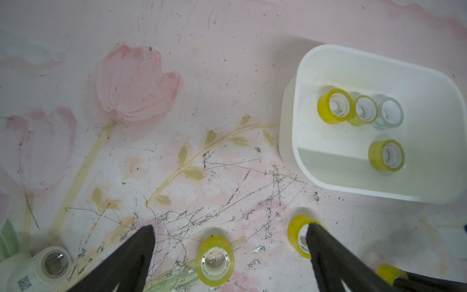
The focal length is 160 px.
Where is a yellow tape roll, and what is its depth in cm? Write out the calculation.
Location: (214, 271)
Opposite edges: (196, 261), (234, 261)
Size in the image = 234 − 196 = 38 px
Actual size ≈ 4.6 cm
Depth = focal length × actual size ÷ size in the image = 160 × 4.6 ÷ 38 = 19.4 cm
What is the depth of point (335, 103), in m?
0.260
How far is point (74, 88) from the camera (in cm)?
21.6
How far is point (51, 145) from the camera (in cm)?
20.6
